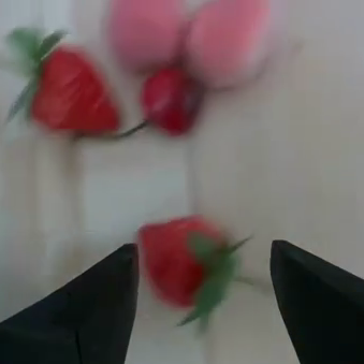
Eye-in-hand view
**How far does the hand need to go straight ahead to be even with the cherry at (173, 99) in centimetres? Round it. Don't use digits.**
four centimetres

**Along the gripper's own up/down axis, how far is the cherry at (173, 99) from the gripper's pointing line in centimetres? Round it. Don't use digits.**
five centimetres up

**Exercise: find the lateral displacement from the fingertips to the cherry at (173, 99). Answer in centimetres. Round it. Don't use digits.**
one centimetre to the left

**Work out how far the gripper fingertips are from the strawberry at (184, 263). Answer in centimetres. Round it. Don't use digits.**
two centimetres

